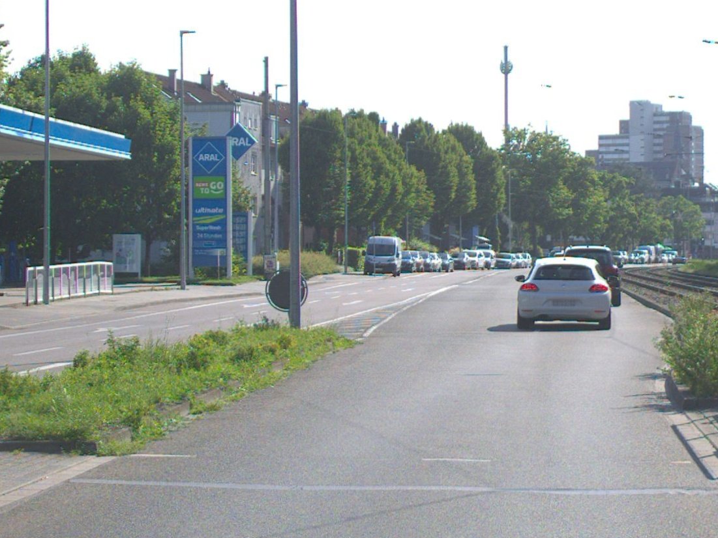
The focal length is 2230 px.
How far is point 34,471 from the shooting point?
47.7ft

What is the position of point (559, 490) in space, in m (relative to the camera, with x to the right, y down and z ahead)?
(1.26, 1.38, 13.99)

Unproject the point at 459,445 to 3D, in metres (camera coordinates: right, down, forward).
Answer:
(0.76, 1.33, 16.95)

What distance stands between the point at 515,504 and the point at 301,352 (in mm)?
14841

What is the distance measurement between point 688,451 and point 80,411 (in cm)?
469

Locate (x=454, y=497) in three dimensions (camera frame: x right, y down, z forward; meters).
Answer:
(0.57, 1.37, 13.43)

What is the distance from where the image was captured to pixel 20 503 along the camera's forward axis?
12985 millimetres

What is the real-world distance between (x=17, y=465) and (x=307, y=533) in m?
3.62

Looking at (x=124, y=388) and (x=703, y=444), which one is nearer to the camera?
(x=703, y=444)

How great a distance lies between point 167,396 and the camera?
19095mm

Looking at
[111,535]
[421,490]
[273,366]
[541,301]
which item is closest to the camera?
[111,535]

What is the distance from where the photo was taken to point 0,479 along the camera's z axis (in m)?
14.0

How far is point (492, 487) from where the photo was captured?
46.2ft

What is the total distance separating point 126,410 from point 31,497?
14.0 feet

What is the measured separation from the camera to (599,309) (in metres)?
41.5

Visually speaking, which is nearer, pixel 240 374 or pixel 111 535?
pixel 111 535

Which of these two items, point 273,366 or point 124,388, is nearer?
point 124,388

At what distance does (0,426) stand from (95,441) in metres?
0.84

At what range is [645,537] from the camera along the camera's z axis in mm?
11766

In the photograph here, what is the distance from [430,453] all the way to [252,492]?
2.87 metres

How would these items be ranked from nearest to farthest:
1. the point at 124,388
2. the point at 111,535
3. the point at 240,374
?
the point at 111,535 → the point at 124,388 → the point at 240,374

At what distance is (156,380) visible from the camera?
20.0m

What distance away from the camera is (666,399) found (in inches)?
860
